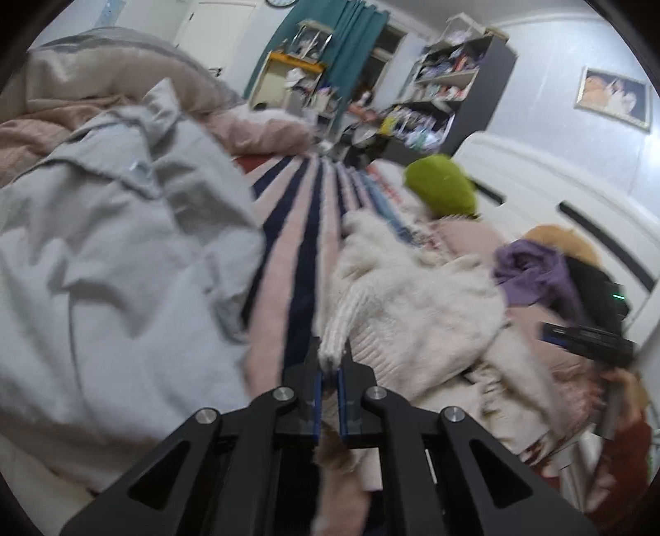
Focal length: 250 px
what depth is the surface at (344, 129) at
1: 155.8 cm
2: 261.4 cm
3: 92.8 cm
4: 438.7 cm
2
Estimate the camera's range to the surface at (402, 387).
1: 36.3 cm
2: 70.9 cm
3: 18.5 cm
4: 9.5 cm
3
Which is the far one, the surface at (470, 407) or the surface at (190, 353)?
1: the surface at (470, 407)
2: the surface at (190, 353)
1
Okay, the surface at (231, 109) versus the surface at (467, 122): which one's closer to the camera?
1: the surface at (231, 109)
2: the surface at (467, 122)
1
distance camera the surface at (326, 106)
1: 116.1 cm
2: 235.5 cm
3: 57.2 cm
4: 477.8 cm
2
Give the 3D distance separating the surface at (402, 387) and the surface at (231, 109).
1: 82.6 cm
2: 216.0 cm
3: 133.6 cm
1
